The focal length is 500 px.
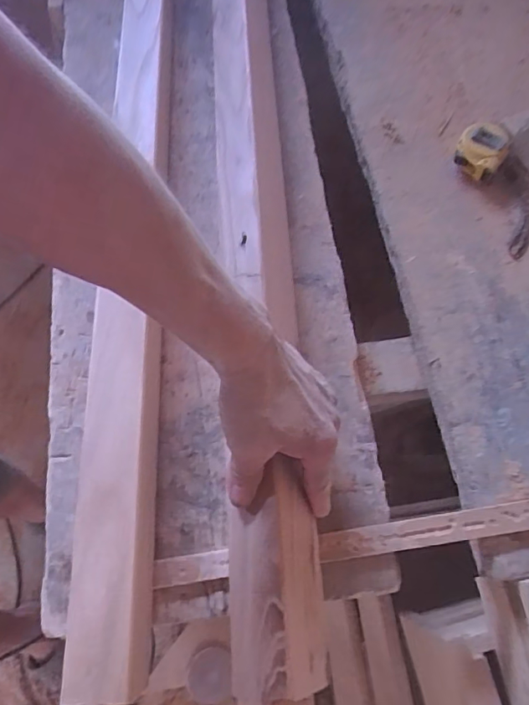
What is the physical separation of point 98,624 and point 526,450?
1.265 ft

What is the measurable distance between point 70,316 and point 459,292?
40.4cm

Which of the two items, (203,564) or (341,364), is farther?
(341,364)

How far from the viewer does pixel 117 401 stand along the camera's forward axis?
1.348 feet

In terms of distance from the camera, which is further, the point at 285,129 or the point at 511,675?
the point at 285,129

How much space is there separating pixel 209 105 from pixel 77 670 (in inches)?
23.91

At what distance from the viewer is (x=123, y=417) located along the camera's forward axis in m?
0.405

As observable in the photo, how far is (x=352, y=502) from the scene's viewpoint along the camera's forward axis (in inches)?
17.24

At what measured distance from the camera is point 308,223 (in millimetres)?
563

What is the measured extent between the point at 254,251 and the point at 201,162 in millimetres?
199

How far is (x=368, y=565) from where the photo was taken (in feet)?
1.384

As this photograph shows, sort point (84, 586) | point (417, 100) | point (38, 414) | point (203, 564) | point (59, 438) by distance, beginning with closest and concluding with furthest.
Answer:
point (84, 586) → point (203, 564) → point (59, 438) → point (417, 100) → point (38, 414)

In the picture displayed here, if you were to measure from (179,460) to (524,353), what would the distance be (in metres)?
0.350

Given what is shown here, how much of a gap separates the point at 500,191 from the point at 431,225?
0.309 ft

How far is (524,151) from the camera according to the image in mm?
547

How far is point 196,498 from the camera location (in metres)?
0.442

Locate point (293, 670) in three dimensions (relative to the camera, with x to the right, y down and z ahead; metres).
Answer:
(0.019, 0.207, 0.325)

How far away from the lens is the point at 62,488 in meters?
0.446

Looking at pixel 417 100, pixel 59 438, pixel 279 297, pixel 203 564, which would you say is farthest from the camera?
pixel 417 100

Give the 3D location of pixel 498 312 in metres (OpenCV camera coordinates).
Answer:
(0.240, -0.041, 0.512)

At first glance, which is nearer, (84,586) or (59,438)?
(84,586)

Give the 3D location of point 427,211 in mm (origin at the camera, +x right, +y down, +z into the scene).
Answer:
(185, -160, 565)

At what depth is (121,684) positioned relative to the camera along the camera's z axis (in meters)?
0.334
